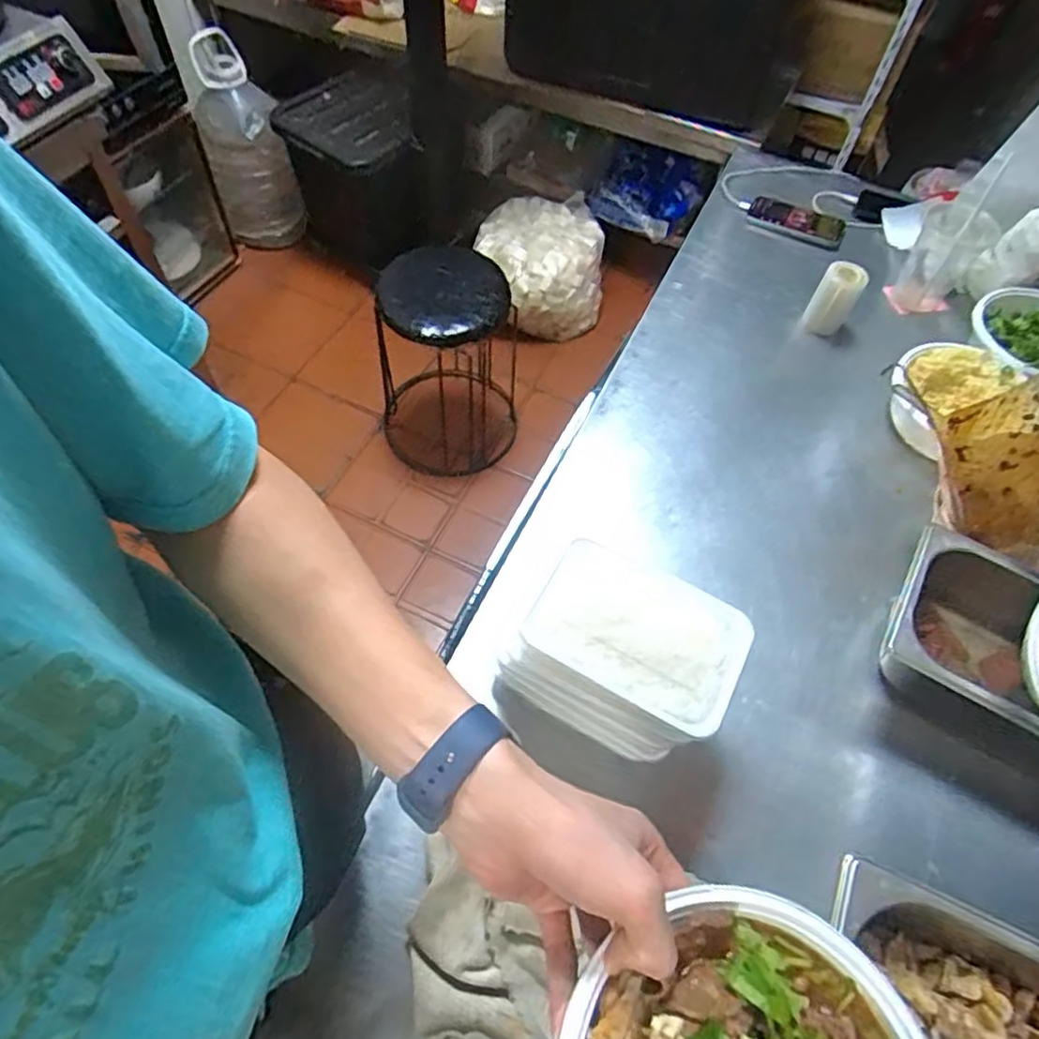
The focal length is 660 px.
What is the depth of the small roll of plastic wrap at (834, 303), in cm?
88.0
